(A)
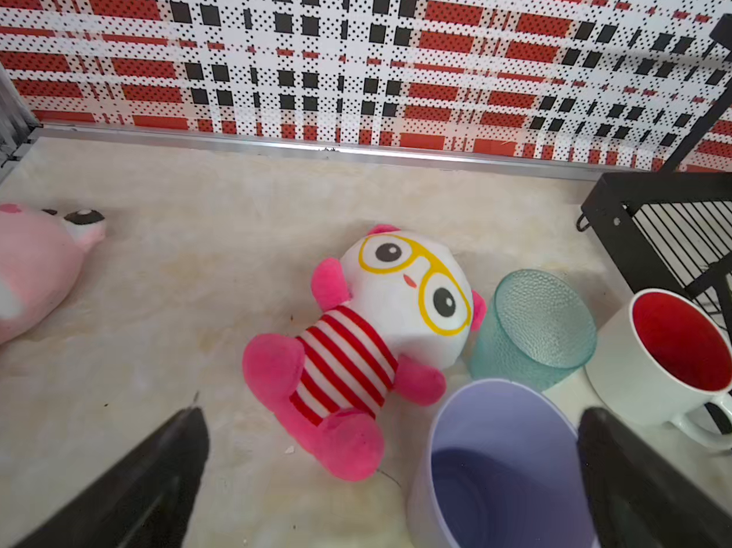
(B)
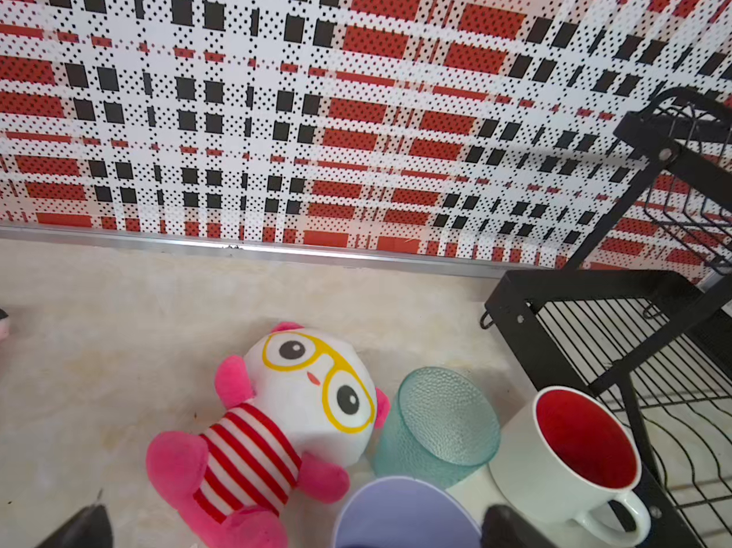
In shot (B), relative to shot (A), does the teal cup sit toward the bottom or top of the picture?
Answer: Bottom
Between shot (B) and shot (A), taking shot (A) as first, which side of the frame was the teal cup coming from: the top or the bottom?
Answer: The top
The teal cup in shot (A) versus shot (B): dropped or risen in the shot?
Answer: Risen
